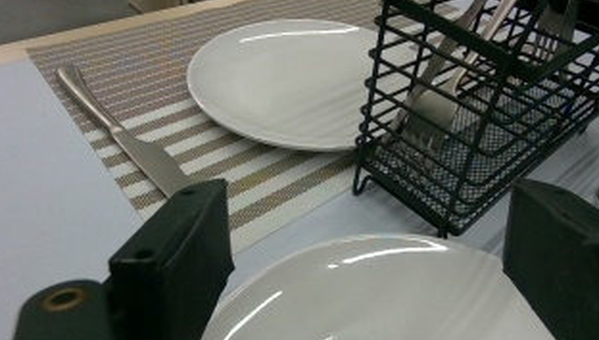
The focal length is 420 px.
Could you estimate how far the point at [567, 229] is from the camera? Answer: Somewhere near 74 millimetres.
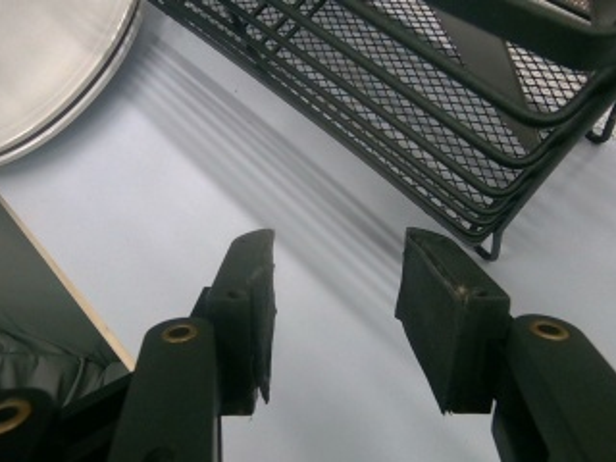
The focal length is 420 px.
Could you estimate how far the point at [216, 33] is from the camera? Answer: Somewhere near 171 millimetres.
